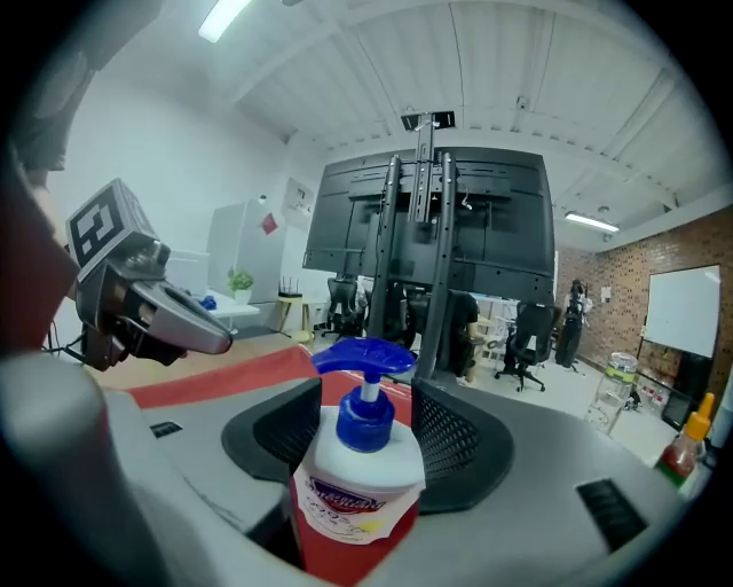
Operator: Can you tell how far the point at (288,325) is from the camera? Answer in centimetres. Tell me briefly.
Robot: Looks like 210.1 cm.
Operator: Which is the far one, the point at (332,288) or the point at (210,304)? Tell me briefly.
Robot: the point at (332,288)
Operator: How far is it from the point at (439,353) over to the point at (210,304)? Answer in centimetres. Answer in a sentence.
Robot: They're about 144.7 cm apart.
